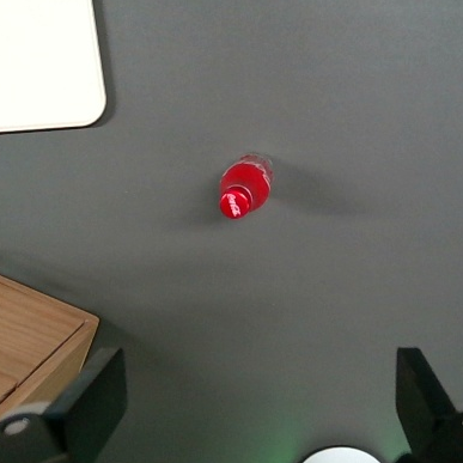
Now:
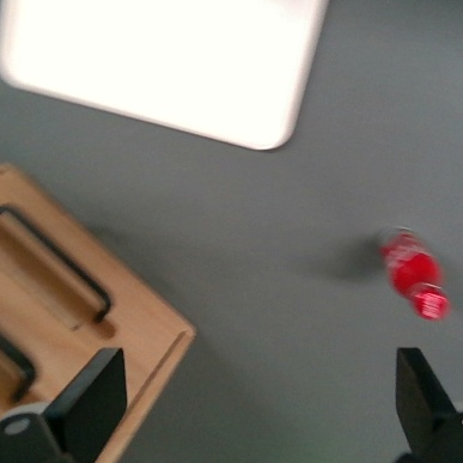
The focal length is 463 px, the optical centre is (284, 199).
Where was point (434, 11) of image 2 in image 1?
out of view
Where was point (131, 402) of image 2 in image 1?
[5, 394]
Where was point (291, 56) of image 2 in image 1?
[82, 26]
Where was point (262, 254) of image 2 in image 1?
[132, 223]
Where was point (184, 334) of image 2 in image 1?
[85, 324]
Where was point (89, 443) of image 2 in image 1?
on the gripper
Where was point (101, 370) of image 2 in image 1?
on the gripper
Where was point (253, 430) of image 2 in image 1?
[193, 395]
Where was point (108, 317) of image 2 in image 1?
out of view
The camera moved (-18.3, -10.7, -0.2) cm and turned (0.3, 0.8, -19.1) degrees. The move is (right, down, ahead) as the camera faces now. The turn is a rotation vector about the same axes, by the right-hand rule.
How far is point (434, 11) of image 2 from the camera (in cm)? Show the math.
Same point in image 1: out of view, so can't triangulate
Estimated depth ≈ 54.5 cm
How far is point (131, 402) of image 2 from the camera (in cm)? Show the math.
Same point in image 1: (5, 394)
Lens distortion: small
Without the rotation = (5, 394) rotated by (-0.3, -0.8, 19.1) degrees = (-54, 294)
Disparity in x = -54 − 131 = -185 px
Pixels from centre = -54 − 284 = -338 px
Depth = (focal length × move right − pixels from centre × move ahead) / disparity = (463 × (-18.3) − (-338) × (-0.2)) / (-185) = (-8472.9 − 67.6) / (-185) = -8540.5 / (-185) = 46.2 cm
